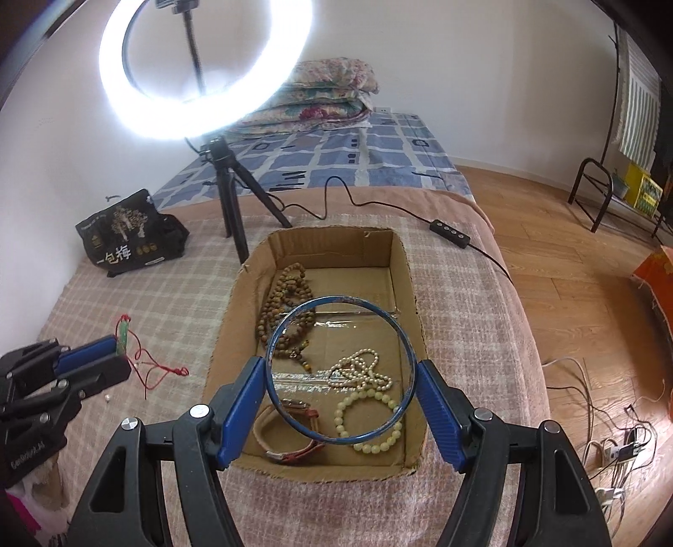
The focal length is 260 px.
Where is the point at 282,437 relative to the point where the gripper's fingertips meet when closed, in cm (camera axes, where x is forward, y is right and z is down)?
(7.7, -5.2, 9.6)

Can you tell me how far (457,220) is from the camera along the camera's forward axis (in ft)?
1.37

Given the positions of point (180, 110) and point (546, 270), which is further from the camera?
point (546, 270)

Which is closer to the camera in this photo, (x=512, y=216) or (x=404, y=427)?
(x=404, y=427)

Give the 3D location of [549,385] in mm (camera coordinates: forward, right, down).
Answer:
(490, 567, 251)

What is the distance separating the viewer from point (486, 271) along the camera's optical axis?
32.8cm

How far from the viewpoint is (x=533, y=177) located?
1.28 m

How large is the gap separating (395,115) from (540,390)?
1.41 metres

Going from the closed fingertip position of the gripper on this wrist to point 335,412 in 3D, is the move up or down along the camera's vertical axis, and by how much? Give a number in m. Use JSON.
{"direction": "down", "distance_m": 0.072}

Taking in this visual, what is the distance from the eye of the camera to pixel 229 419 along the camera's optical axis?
0.07m

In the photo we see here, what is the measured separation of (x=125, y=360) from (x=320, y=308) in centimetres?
22.0

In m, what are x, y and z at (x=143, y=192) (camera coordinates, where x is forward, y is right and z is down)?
(0.305, -0.313, -0.160)

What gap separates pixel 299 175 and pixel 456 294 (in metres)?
0.50

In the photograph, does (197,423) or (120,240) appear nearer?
(197,423)

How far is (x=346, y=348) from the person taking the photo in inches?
10.55

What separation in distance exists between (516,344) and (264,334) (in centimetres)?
29.5

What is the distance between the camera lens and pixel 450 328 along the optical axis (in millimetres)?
274

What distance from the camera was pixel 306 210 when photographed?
1.461 feet

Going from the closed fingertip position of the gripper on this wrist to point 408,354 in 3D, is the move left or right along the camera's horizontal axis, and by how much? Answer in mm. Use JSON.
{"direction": "right", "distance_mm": 32}

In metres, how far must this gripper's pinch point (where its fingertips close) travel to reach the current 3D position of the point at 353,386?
0.12

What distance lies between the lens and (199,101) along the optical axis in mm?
203

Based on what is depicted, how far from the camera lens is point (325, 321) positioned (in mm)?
291

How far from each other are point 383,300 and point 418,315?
87 millimetres

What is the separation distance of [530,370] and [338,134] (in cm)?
96.1

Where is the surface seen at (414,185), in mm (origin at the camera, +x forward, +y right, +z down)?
(535, 172, -243)

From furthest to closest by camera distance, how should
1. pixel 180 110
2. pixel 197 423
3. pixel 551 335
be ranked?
1. pixel 551 335
2. pixel 180 110
3. pixel 197 423

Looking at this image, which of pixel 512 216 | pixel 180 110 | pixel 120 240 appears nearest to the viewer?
pixel 180 110
